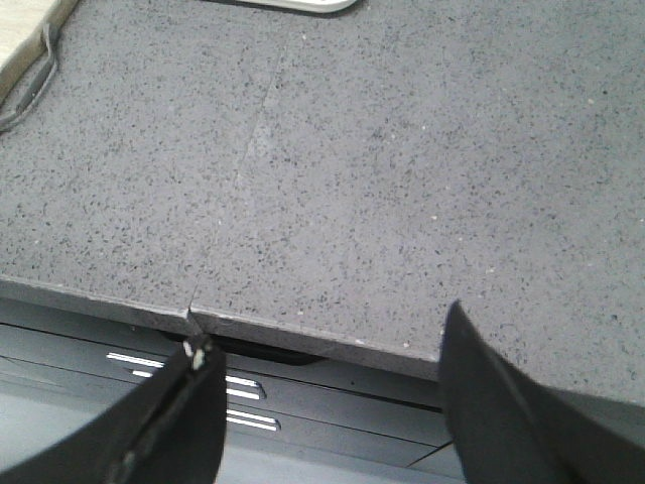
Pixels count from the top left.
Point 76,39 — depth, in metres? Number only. 0.381
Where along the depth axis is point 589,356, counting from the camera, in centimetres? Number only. 26.4
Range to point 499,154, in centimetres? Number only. 32.9
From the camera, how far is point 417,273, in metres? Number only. 0.287
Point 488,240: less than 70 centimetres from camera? yes
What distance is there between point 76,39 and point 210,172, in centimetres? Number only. 16.8
